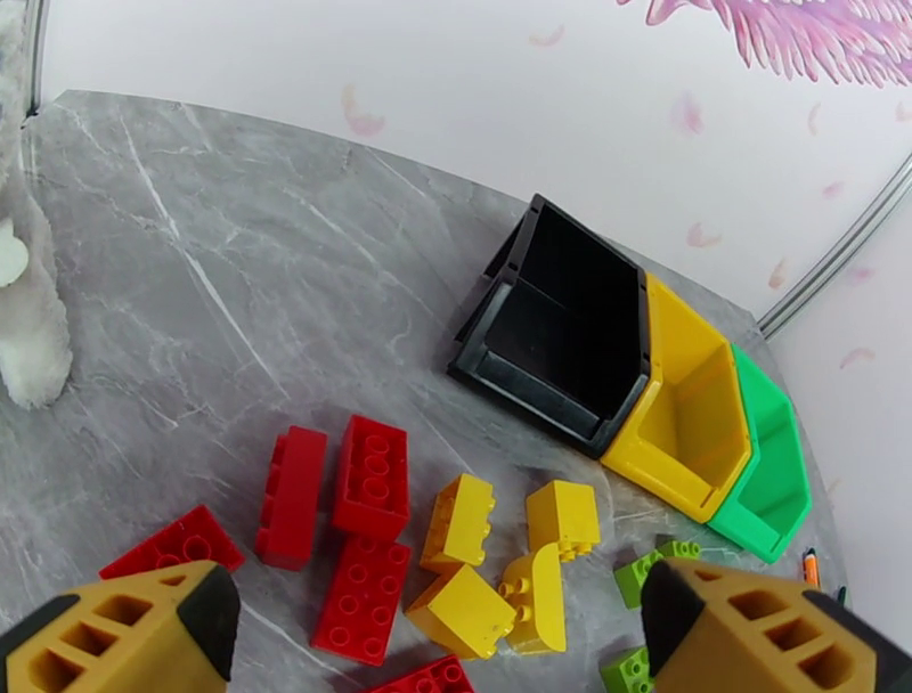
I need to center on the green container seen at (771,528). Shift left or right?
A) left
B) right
B
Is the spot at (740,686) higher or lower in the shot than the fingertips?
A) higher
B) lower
B
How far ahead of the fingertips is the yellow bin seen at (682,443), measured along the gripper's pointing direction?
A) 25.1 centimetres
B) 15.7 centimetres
A
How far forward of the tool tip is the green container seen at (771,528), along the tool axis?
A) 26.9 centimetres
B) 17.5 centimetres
B
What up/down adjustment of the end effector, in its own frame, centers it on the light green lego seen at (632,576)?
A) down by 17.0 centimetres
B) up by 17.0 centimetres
A
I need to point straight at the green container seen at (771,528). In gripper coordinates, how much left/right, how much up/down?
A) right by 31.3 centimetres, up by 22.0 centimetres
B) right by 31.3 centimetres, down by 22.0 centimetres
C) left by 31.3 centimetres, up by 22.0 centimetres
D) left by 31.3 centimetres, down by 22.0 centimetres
B
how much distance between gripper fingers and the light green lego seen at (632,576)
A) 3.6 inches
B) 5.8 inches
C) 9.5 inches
C
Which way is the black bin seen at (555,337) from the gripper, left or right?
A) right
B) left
A
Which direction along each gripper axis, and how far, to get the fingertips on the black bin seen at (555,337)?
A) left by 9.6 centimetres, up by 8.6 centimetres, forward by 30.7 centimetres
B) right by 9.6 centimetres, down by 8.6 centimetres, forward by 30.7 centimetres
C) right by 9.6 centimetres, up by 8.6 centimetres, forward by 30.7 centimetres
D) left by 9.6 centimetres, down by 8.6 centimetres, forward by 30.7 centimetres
B
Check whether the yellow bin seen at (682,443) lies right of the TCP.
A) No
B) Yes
B
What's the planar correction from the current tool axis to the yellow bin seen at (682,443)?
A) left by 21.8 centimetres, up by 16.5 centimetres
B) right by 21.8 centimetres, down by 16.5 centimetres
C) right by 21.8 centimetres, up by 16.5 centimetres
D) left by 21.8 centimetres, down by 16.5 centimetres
B
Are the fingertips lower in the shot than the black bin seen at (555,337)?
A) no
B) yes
B
